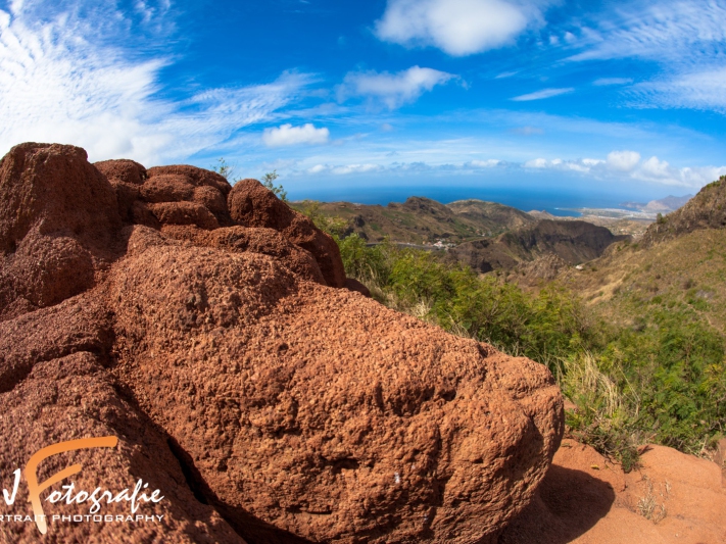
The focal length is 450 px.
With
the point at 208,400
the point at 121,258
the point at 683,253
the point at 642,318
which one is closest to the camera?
the point at 208,400

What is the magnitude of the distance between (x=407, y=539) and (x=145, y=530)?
1.32 m

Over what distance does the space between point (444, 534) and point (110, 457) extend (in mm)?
1647

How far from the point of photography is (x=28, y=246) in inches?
117

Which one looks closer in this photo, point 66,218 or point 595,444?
point 66,218

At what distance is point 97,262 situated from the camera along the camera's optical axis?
293 cm

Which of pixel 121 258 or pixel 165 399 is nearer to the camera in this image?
pixel 165 399

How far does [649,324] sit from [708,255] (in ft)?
31.5

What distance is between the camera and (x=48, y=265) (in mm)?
2852

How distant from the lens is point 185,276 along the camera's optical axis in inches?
94.0

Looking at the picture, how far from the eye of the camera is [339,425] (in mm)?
2125

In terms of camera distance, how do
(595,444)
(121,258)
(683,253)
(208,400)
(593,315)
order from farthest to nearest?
1. (683,253)
2. (593,315)
3. (595,444)
4. (121,258)
5. (208,400)

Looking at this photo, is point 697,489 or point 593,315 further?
point 593,315

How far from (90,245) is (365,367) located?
2097mm

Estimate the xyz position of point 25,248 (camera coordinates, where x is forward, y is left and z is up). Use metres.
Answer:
(2.98, 2.19, 0.15)

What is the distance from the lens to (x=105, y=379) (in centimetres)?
230

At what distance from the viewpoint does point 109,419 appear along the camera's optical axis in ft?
6.86

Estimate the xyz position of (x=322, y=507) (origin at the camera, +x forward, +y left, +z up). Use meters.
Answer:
(2.22, 0.20, -1.15)

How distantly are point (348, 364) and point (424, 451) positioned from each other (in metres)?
0.54

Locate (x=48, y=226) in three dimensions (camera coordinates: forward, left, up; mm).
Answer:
(3016, 2064, 300)

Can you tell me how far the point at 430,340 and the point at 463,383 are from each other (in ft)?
0.92

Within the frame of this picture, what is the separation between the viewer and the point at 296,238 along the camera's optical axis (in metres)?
4.31

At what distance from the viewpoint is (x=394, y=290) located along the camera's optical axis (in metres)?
8.14
